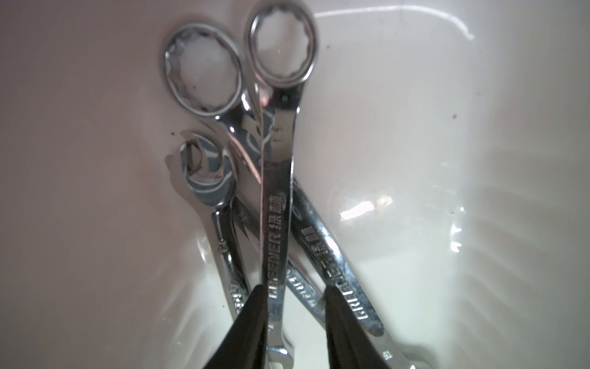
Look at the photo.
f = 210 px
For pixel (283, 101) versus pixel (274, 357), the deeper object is pixel (274, 357).
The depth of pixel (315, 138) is 9 centimeters.
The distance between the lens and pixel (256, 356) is 8 centimeters.
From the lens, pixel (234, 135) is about 8 centimeters away.
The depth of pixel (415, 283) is 11 centimeters.
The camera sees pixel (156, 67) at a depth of 8 centimeters.
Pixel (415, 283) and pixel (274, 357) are 9 centimeters apart.
